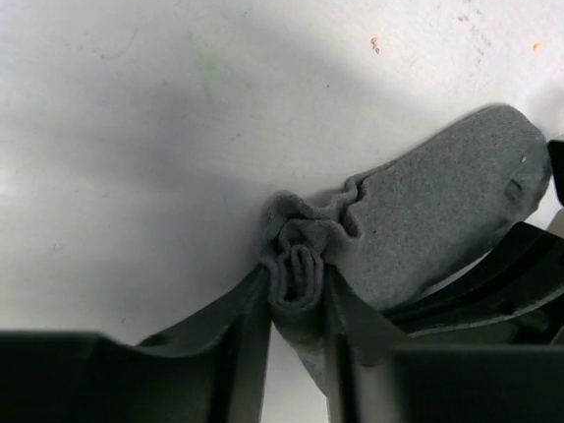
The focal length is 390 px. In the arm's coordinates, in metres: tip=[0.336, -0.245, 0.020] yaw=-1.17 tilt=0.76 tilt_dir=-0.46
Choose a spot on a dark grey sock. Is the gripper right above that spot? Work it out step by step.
Dark grey sock: at (409, 221)
Spot straight below the gripper: (297, 270)
Offset right in the image ≈ 0.061 m
Offset up in the image ≈ 0.007 m
Image right, in the arm's axes = (cos(yaw), sin(yaw)) = (cos(-1.17), sin(-1.17)) = (0.390, -0.921)
Image up, in the arm's axes = (-sin(yaw), cos(yaw)) = (0.921, 0.390)
Move = offset right × image right + offset up × image up = 0.061 × (0.390, -0.921) + 0.007 × (0.921, 0.390) = (0.030, -0.053) m
Goal = tip + move = (0.336, -0.245) + (0.030, -0.053) = (0.366, -0.298) m
Distance to move = √(0.030² + (-0.053)²) = 0.061 m
Lined up (within 0.02 m)? 0.061 ≥ 0.02, so no
